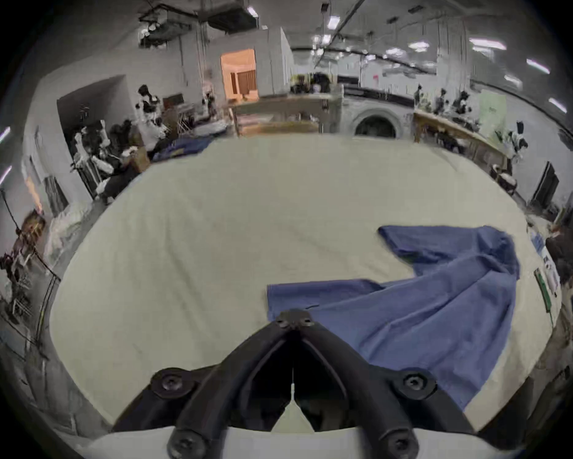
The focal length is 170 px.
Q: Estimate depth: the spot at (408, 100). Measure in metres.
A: 0.845
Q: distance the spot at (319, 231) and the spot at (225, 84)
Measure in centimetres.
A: 658.7
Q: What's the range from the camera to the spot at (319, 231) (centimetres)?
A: 31.1
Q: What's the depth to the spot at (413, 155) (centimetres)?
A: 60.5
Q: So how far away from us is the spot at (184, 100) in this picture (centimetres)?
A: 383.0
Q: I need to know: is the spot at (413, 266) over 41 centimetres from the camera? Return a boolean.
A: False
